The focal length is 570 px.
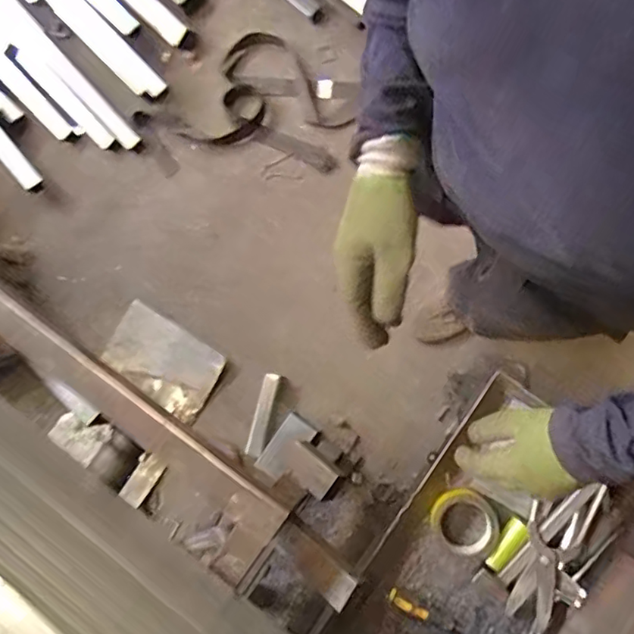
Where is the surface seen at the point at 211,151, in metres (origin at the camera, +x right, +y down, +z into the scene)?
(-0.295, -0.465, 1.592)

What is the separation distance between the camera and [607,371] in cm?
126.0

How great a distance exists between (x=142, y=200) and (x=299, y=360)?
62.9cm

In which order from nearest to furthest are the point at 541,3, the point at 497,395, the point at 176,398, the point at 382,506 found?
the point at 541,3
the point at 497,395
the point at 382,506
the point at 176,398

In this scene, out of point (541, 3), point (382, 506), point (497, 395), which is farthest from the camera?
point (382, 506)

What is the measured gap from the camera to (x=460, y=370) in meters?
1.378

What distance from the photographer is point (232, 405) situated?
1.447 metres

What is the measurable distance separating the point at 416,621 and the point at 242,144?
1.194 m

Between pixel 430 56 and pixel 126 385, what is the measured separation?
2.158 ft

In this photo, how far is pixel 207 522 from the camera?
4.741 ft

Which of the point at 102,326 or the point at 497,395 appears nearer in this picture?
the point at 497,395

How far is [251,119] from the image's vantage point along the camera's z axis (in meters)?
1.538

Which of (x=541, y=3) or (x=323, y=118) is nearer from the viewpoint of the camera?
(x=541, y=3)

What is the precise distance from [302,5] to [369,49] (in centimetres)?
128.0

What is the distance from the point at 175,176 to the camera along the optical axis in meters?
1.593

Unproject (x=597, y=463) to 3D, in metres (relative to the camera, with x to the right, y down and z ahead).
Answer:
(0.245, 0.129, 0.496)

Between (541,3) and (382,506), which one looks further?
(382,506)

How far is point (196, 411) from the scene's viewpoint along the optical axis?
4.848 feet

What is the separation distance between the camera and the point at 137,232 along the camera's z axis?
159.1 cm

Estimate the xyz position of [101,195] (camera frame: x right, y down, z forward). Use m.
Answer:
(-0.598, -0.339, 1.591)

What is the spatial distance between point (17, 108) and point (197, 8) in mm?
625

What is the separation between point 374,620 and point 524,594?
0.772 feet

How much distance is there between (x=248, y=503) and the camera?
78.3 cm
